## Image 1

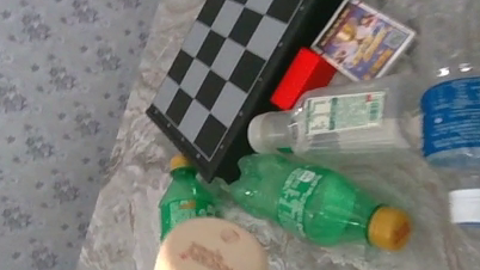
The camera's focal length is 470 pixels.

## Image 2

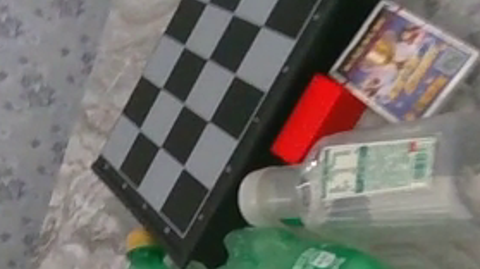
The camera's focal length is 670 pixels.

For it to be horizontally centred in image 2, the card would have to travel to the left.
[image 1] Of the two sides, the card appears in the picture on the right.
